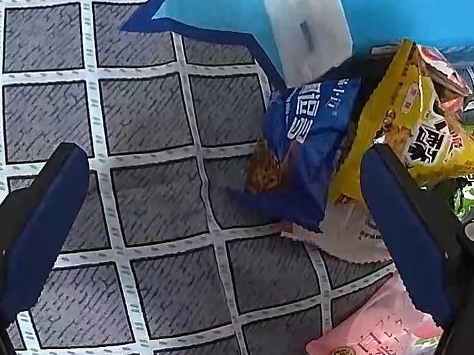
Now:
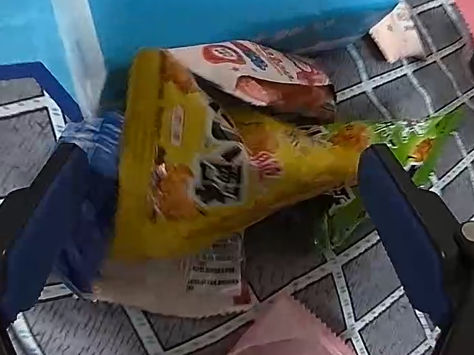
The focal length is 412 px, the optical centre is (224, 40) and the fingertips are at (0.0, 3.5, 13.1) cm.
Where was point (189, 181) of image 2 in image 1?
[408, 140]
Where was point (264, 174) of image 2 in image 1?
[453, 146]
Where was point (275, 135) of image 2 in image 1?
[453, 121]
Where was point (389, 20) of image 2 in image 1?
out of view
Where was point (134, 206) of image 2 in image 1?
[355, 156]
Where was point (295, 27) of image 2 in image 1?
[454, 46]
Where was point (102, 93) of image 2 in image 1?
[334, 68]
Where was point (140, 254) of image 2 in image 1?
[348, 198]
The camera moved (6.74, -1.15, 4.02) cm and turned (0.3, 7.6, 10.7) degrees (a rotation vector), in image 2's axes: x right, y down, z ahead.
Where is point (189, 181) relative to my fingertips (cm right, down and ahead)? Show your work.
Same point in image 1: (408, 140)
Lens distortion: too large to triangulate
Depth by eye ≈ 11.2 cm
Right of the camera ≈ -1.0 cm
Down from the camera ≈ 4.0 cm
Offset = (right, down, depth) - fingertips = (-1.0, 4.0, 11.2) - (0.0, 3.5, 13.1) = (-1.0, 0.5, -1.9) cm
Would the fingertips close on that exact spot? yes
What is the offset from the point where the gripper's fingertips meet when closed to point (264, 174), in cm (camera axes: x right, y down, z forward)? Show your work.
Same point in image 1: (453, 146)
Lens distortion: too large to triangulate
Depth by eye ≈ 11.3 cm
Right of the camera ≈ 1.1 cm
Down from the camera ≈ 3.9 cm
Offset = (right, down, depth) - fingertips = (1.1, 3.9, 11.3) - (0.0, 3.5, 13.1) = (1.1, 0.4, -1.8) cm
Would the fingertips close on that exact spot? yes
